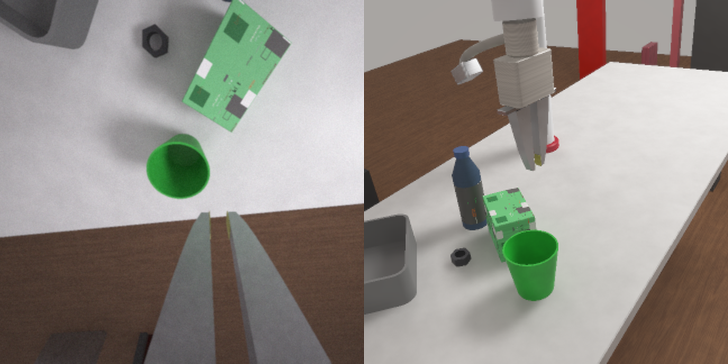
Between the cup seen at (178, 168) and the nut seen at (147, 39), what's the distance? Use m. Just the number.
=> 0.194
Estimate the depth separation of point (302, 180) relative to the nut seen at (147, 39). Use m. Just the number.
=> 0.087
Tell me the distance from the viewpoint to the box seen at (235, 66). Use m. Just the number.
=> 0.209
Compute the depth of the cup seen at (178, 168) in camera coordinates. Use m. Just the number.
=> 0.359
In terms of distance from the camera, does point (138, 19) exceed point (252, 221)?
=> no
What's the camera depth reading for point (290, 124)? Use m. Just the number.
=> 0.307
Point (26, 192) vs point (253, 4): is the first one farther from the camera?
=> yes
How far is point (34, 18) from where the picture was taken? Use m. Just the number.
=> 0.285
